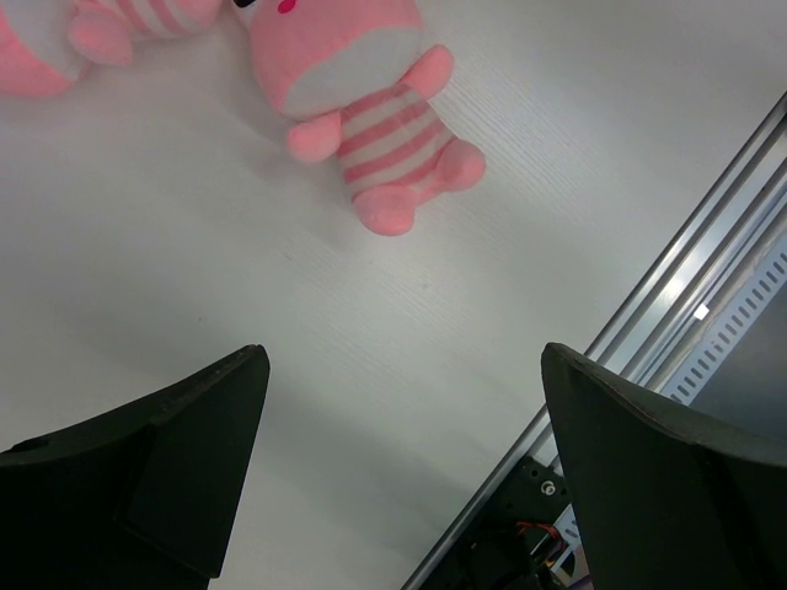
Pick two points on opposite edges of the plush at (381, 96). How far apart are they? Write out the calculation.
Actual size ≈ 12.5 cm
Edge pixels: (293, 124), (452, 74)
Apparent size = √((452 − 293)² + (124 − 74)²) = 167 px
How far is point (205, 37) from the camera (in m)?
0.346
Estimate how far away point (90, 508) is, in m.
0.067
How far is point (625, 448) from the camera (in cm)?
9.2
